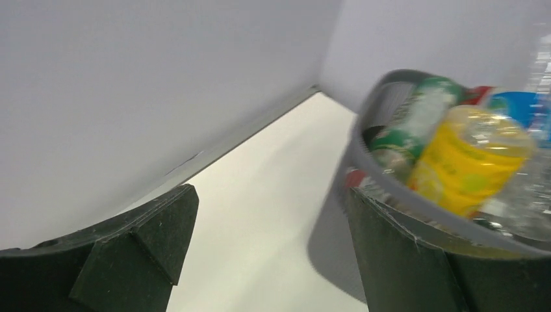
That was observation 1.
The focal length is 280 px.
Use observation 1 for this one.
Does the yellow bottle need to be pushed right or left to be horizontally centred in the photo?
left
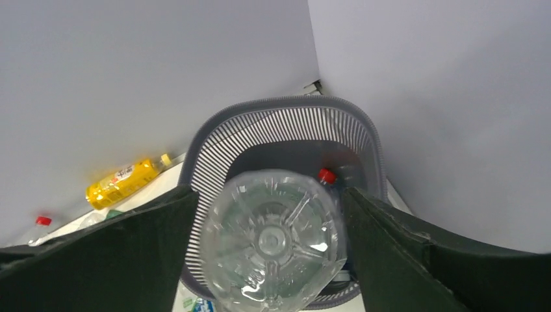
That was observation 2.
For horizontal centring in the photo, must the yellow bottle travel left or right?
right
